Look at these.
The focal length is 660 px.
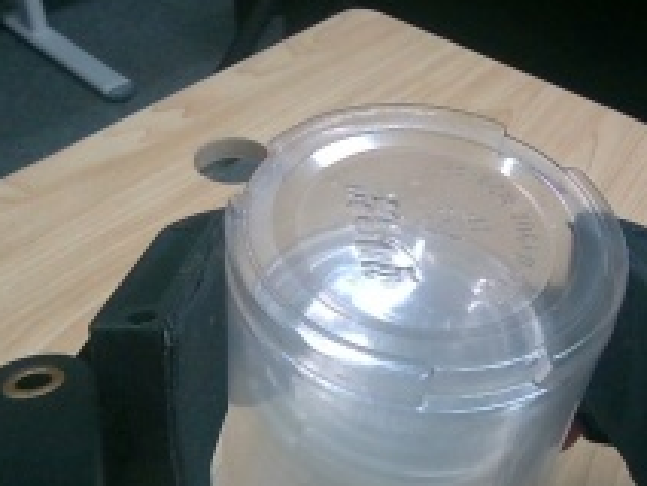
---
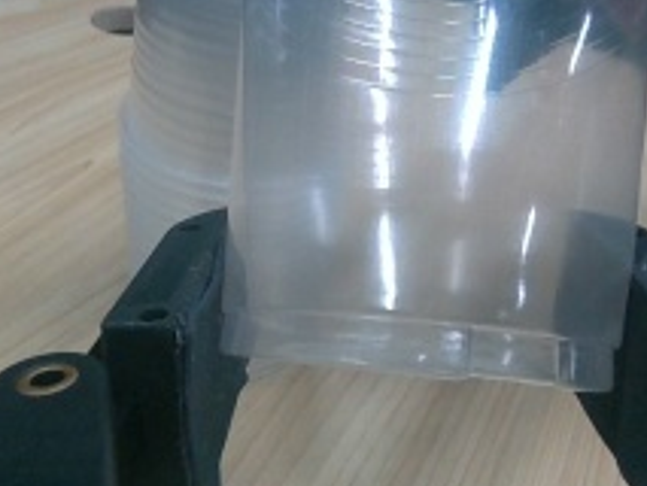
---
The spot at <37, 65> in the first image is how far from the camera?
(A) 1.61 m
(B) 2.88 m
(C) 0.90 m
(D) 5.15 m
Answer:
(A) 1.61 m
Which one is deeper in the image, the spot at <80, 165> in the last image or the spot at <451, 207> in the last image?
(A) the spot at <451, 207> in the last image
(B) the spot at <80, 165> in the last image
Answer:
(B) the spot at <80, 165> in the last image
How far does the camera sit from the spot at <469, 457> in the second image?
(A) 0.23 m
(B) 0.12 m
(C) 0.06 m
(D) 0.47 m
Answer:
(A) 0.23 m
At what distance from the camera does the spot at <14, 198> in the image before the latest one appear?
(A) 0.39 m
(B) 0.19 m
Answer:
(A) 0.39 m
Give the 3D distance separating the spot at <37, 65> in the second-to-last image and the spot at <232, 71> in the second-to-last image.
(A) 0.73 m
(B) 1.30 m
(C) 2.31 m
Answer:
(B) 1.30 m
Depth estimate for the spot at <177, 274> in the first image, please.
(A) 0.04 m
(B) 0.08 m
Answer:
(B) 0.08 m
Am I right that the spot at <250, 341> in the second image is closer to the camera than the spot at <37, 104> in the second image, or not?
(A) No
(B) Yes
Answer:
(B) Yes
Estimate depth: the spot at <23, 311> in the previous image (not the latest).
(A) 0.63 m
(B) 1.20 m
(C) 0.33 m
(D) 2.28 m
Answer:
(C) 0.33 m
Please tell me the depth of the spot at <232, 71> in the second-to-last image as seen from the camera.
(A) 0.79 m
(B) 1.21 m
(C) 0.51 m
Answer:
(C) 0.51 m
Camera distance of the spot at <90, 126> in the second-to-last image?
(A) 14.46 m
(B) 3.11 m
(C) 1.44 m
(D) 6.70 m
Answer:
(C) 1.44 m
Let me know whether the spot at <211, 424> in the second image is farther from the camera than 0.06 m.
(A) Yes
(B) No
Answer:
(A) Yes
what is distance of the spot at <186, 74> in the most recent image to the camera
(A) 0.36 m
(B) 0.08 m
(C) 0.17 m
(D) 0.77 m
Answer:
(C) 0.17 m
